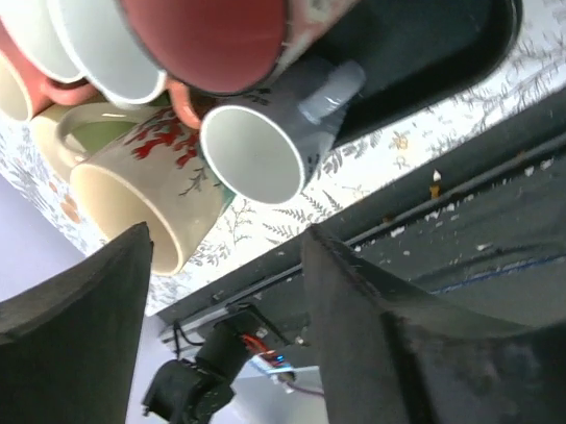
(1) The beige mug at (148, 181): left or right of the hand?
Solution: left
(2) is the gripper right of the white mug at (255, 140)
(Y/N)
Solution: N
(3) The handle at (345, 80) is to the right of the end effector, true? (Y/N)
Solution: Y
(4) how far is the beige mug at (148, 181) in front of gripper along the direction its pointing
Solution: roughly 7.9 centimeters
